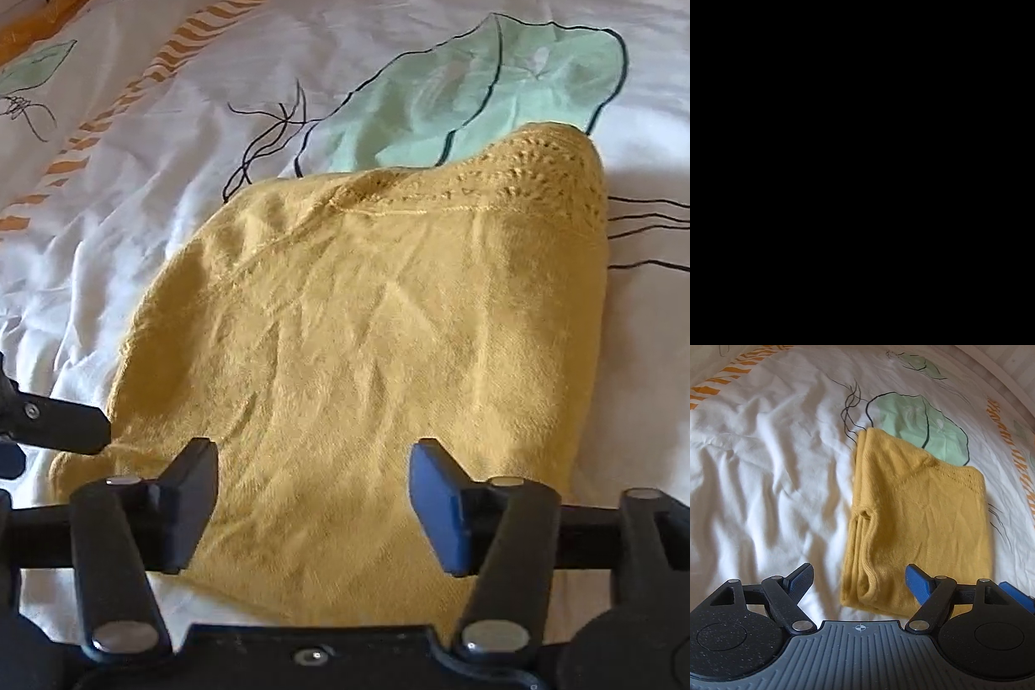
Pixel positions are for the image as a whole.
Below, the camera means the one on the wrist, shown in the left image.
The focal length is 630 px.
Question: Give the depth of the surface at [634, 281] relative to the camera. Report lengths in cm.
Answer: 23.8

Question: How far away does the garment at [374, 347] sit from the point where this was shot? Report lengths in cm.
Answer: 23.8

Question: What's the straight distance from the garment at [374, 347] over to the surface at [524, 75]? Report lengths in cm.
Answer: 27.6

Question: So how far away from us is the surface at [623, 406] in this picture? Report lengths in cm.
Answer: 20.1

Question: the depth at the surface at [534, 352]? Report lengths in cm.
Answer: 20.1

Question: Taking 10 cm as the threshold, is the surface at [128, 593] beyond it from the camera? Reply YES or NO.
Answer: NO

